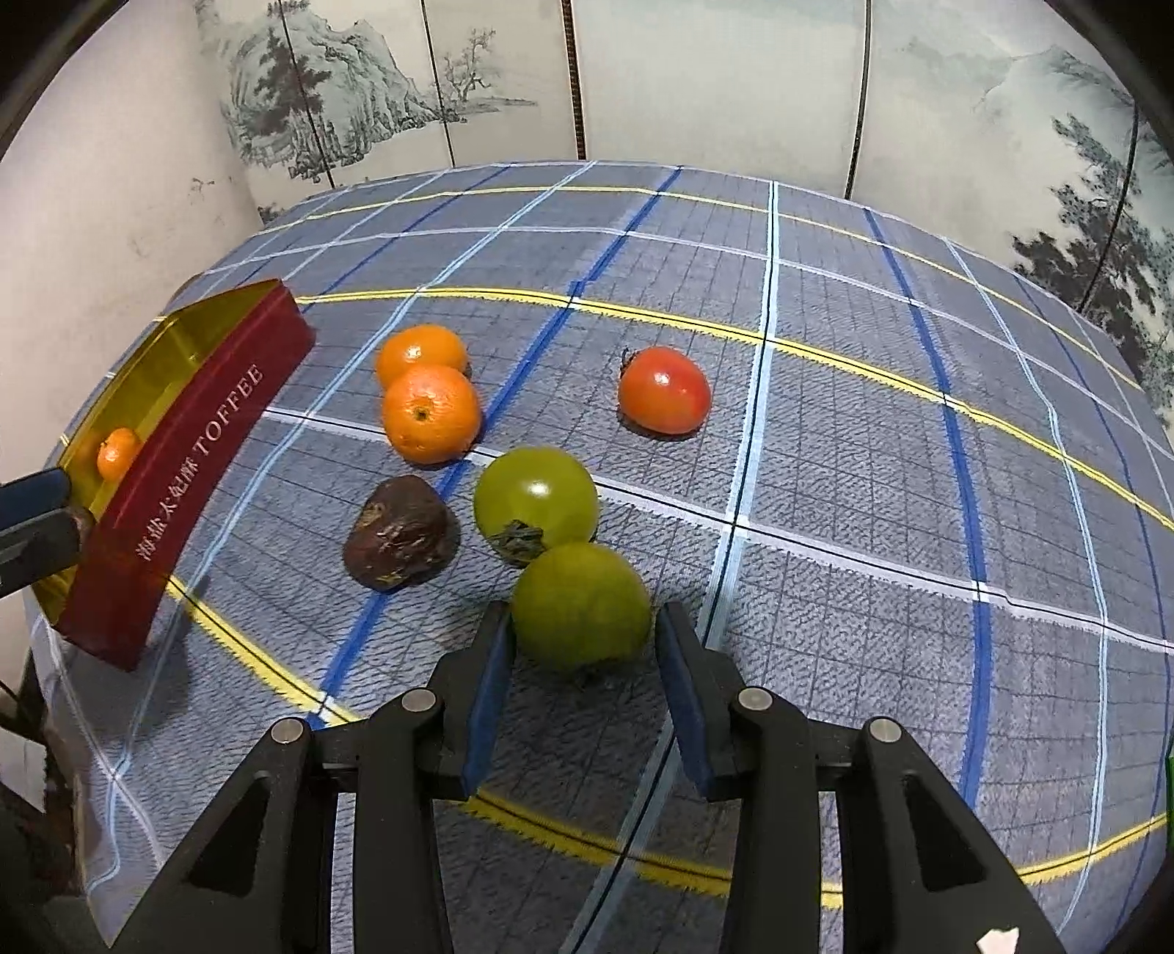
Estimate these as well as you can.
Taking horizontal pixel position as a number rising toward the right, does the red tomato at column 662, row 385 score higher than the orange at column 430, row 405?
yes
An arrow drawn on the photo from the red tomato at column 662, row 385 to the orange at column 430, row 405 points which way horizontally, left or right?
left
